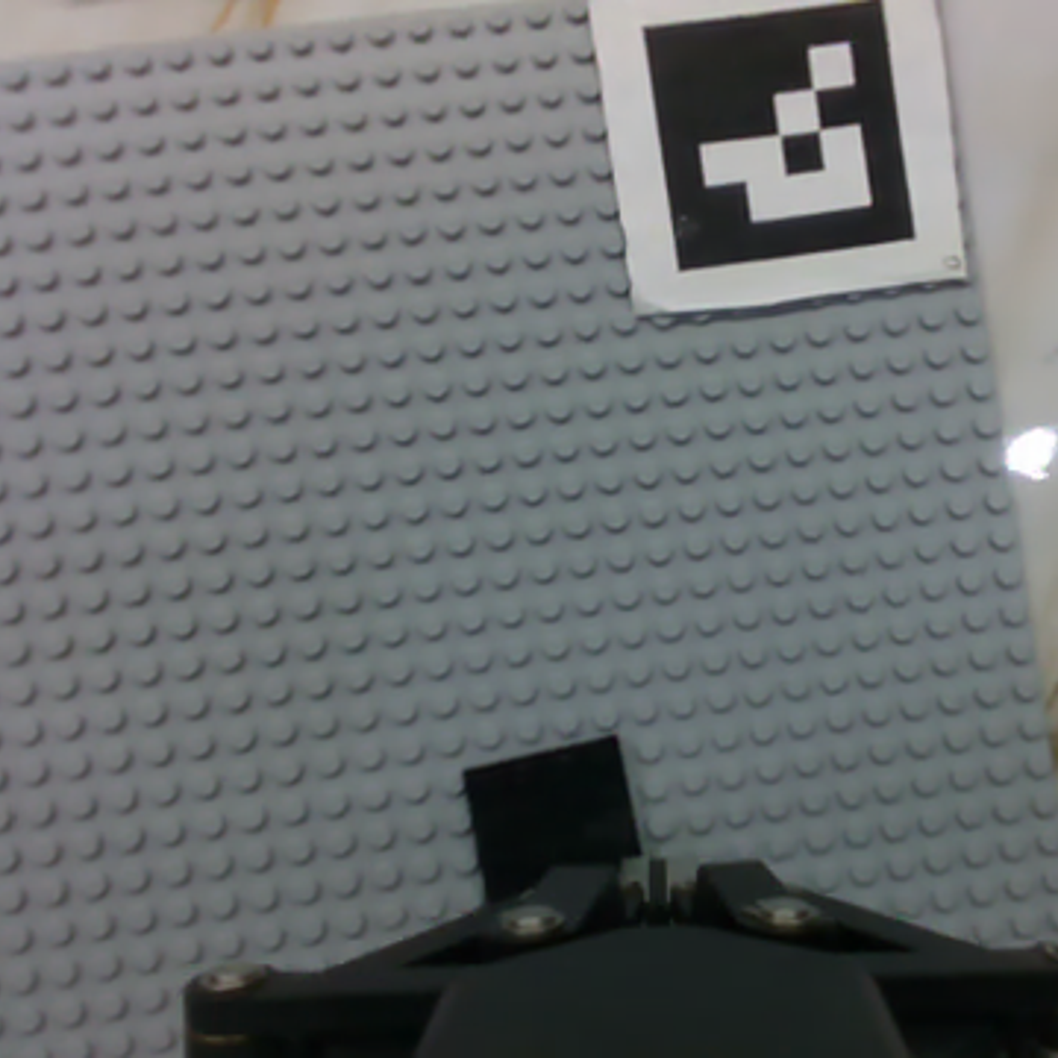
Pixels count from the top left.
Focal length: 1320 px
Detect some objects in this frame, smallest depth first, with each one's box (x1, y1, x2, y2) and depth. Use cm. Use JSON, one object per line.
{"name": "black square tile", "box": [464, 738, 641, 902], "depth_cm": 26.7}
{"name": "black white fiducial marker", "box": [591, 0, 967, 312], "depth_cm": 27.5}

